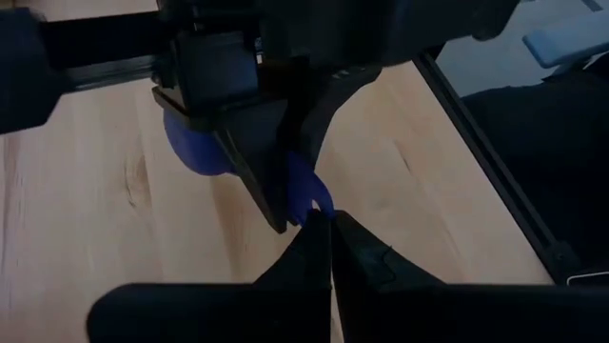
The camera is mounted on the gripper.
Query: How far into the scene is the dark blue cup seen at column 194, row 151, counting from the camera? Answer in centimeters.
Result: 13.4 cm.
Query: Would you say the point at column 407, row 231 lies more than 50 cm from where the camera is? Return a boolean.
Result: False
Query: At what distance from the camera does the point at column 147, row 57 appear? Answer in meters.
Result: 0.089 m.
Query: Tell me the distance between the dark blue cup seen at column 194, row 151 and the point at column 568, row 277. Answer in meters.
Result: 0.234 m.
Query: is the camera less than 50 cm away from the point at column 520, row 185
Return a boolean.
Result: True
